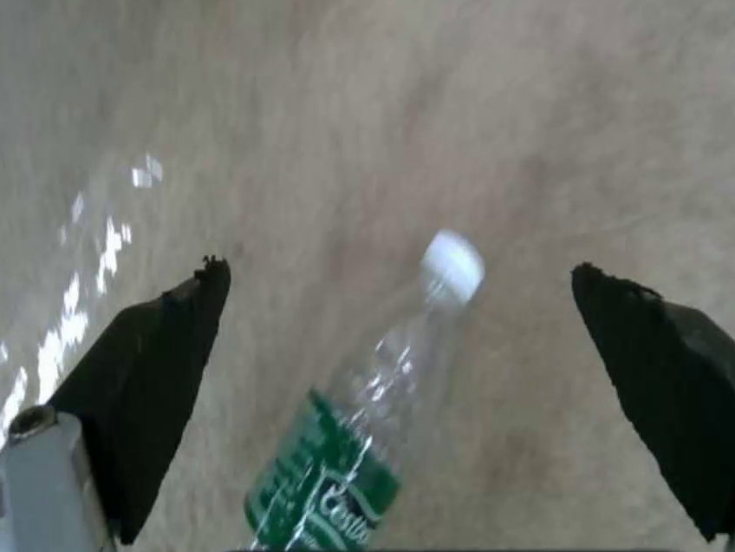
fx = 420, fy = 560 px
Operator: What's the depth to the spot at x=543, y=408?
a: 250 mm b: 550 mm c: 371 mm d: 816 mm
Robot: a
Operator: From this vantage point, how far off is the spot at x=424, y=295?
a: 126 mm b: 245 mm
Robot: b
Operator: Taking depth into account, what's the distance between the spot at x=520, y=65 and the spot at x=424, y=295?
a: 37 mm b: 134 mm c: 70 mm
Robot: b
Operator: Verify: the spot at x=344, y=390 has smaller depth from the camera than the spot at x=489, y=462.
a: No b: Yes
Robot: b
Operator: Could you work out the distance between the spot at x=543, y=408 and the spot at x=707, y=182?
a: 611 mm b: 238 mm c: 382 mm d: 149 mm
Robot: d
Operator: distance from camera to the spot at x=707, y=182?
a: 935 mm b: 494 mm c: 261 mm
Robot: c
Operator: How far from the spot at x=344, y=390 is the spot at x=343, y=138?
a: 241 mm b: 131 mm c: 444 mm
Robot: b
